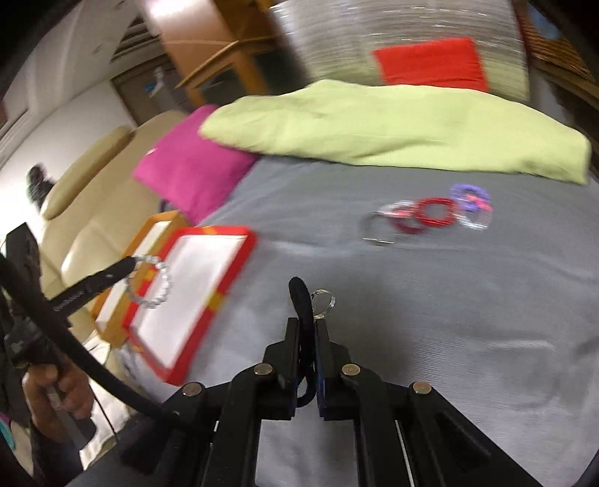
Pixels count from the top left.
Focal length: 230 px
What distance separates point (x=154, y=205) from the camera? Answer in meters. Digits only.
Answer:
0.61
Depth reading at point (x=112, y=247)? Answer in meters. Digits only.
Answer:
0.52
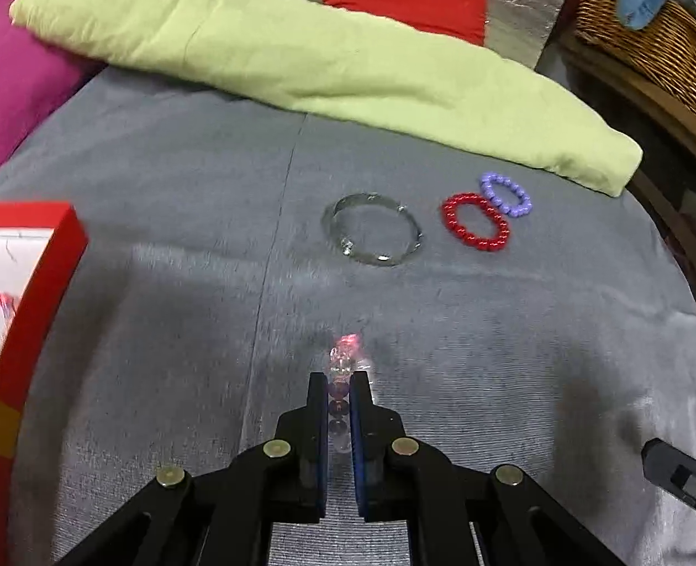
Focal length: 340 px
What distance separates point (x=304, y=218) from the camera? Answer in meters. Digits only.
Answer:
0.22
Depth reading at point (x=325, y=153)? Answer in meters. Digits only.
Answer:
0.27
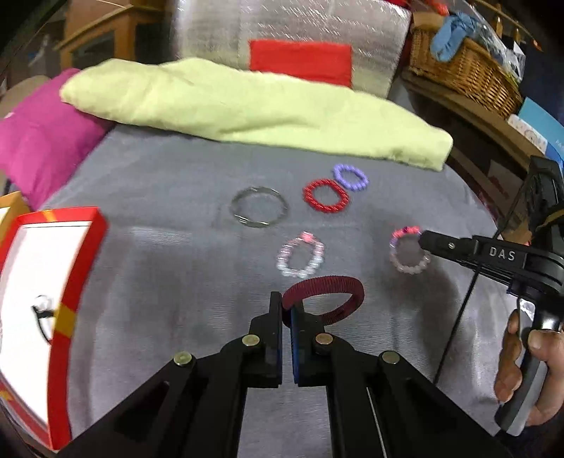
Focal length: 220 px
What distance separates point (x=106, y=299) from the camera? Answer in meters. Digits only.
Answer:
0.15
Depth reading at point (x=361, y=238)? Answer in meters. Digits only.
Answer:
0.23
